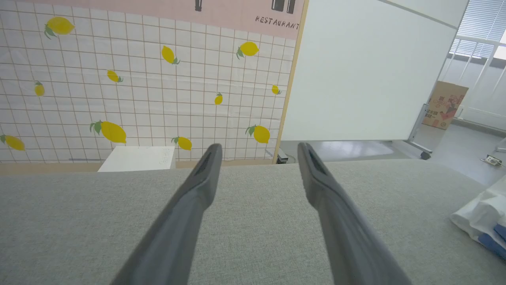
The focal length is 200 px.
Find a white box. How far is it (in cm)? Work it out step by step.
Pixel: (138, 158)
Endpoints: (106, 158), (174, 158)
Apparent span = 174 - 106 = 68 px
Physical span ≈ 23.5 cm
Distance from the camera = focal length * physical span / apparent span = 200 * 23.5 / 68 = 69.1 cm
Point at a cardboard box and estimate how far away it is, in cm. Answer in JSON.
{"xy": [445, 105], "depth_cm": 216.1}
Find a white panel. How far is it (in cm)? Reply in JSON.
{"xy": [364, 71], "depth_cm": 110.9}
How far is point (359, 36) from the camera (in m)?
1.009
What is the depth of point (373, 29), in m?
1.010
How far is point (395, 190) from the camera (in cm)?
35.3
